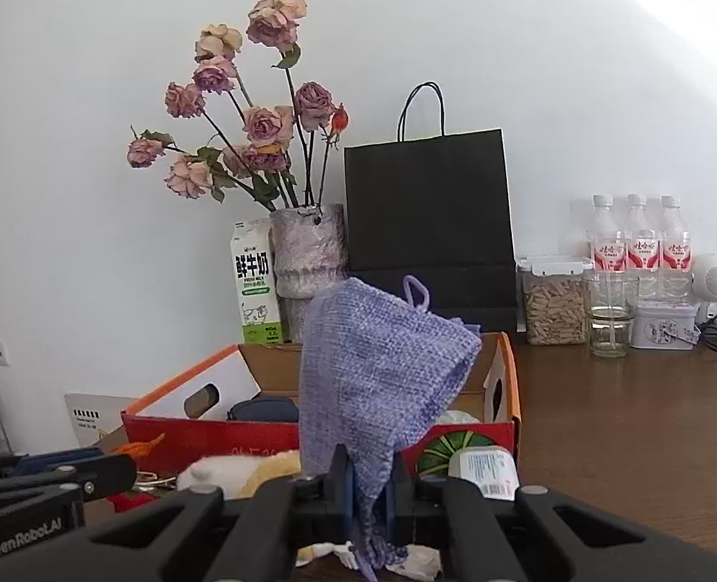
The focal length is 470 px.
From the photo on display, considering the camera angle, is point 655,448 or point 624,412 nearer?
point 655,448

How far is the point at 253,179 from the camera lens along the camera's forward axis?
769 mm

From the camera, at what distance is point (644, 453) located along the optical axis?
0.333 metres

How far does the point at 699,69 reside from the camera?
60.2 cm

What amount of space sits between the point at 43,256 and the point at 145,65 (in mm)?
632

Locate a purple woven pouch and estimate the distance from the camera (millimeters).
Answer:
(378, 374), 130 millimeters

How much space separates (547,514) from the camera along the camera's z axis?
71mm

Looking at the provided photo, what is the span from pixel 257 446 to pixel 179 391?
165 millimetres

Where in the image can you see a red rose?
(134, 501)

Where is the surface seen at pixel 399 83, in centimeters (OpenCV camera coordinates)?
(7.1, -37.5, 77.6)

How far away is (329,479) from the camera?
0.101m

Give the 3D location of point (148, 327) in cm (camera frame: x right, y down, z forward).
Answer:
(-51.0, 7.9, 104.9)

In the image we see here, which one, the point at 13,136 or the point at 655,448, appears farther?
the point at 13,136

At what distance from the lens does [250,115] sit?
64.5 centimetres

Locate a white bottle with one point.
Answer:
(481,472)

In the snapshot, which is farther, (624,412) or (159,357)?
(159,357)

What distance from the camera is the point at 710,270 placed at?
0.606m

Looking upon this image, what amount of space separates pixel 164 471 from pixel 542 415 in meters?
0.375

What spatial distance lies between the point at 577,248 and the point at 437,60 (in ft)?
1.343

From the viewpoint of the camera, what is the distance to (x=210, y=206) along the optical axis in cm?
93.9
